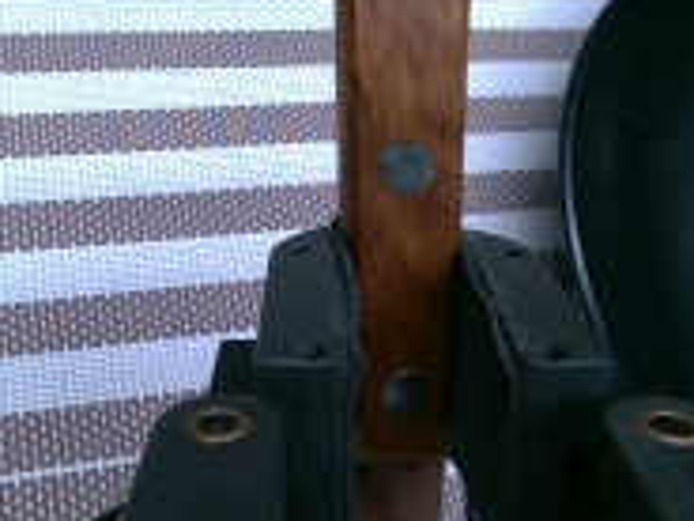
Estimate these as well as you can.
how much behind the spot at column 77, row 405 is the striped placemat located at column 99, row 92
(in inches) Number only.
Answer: 1.2
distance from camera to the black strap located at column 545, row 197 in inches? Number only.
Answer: not in frame
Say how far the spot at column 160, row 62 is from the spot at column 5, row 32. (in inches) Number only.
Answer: 1.4
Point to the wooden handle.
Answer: column 401, row 92
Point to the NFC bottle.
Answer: no NFC bottle in this image
